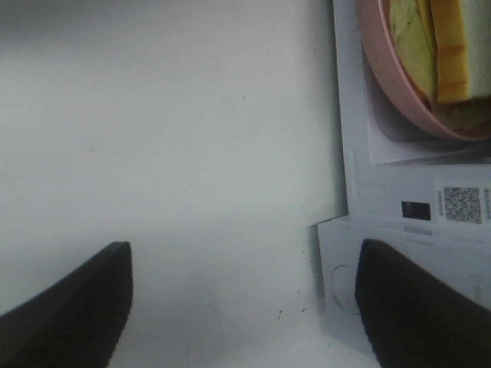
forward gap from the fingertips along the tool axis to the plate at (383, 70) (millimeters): 164
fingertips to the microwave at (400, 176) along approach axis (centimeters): 12.4
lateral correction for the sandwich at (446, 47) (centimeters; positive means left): -14.3
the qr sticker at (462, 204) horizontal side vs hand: right
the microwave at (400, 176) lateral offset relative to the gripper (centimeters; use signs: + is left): -10.1
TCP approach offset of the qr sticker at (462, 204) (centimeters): 8.5
